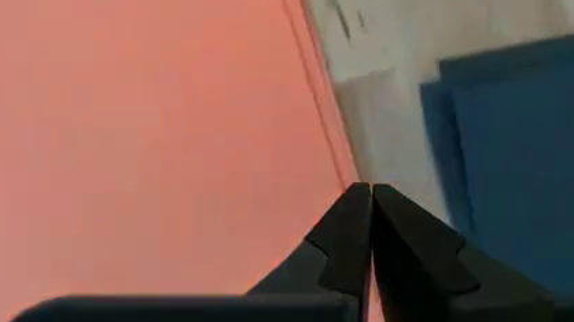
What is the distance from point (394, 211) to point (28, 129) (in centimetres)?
12.2

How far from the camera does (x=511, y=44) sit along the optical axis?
0.406 ft

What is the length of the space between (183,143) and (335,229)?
0.074 meters

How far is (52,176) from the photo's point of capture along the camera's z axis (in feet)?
0.486

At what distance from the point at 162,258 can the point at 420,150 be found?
0.085 meters

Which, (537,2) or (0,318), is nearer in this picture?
(537,2)

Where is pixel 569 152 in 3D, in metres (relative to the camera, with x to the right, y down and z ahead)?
(0.081, -0.002, 0.119)

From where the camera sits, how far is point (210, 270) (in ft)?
0.455

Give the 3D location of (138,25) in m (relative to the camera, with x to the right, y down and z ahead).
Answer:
(-0.046, -0.042, 0.141)

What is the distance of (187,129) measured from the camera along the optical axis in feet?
0.452

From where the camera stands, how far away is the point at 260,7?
0.134 m

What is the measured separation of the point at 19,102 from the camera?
5.88 inches

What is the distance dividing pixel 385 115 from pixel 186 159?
0.061 metres

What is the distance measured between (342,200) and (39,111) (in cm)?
10.8

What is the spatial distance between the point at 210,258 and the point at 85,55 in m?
0.074

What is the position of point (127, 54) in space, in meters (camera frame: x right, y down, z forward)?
(-0.049, -0.033, 0.142)

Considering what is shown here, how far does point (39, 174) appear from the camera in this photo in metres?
0.149

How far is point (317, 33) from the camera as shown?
0.132m

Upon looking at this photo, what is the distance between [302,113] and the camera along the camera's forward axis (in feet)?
0.433
